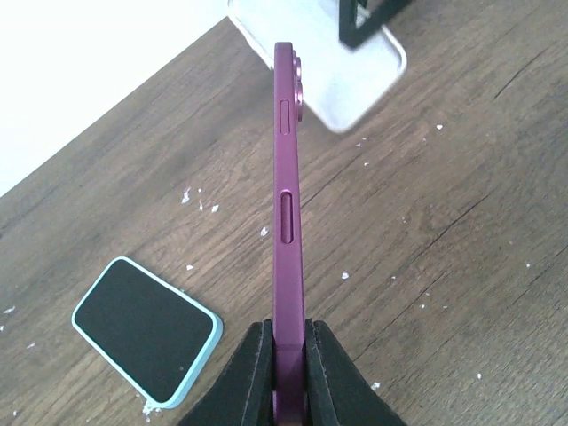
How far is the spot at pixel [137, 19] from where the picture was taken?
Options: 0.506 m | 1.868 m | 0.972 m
0.506 m
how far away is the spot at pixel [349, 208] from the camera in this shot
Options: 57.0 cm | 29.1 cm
29.1 cm
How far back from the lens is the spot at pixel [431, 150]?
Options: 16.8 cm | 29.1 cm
29.1 cm
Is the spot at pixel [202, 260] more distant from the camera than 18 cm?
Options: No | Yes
Yes
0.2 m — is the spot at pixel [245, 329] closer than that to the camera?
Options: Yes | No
No
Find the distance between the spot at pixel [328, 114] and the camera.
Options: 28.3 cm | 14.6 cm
28.3 cm
